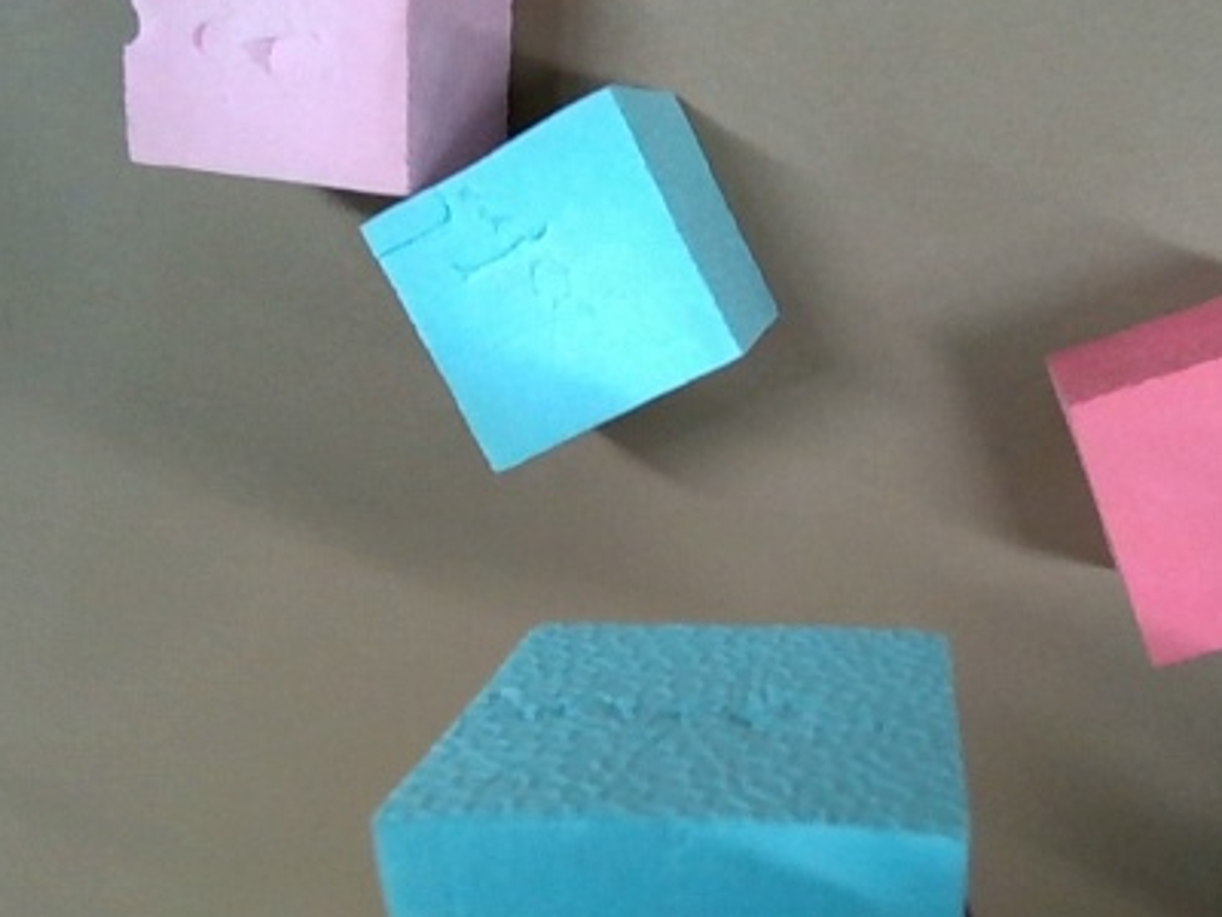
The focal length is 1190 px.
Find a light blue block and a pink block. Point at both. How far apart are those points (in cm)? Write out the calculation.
Light blue block: pixel (578, 279), depth ~ 24.0 cm
Pink block: pixel (322, 7), depth ~ 23.1 cm
Offset in the image plane ~ 7.1 cm
Depth offset = 24.0 - 23.1 = 0.9 cm
Total distance = sqrt(offset in the image plane**2 + depth offset**2) = sqrt(7.1**2 + 0.9**2) = 7.2 cm
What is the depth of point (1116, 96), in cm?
26.9
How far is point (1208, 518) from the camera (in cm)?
23.5
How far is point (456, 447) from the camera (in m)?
0.32
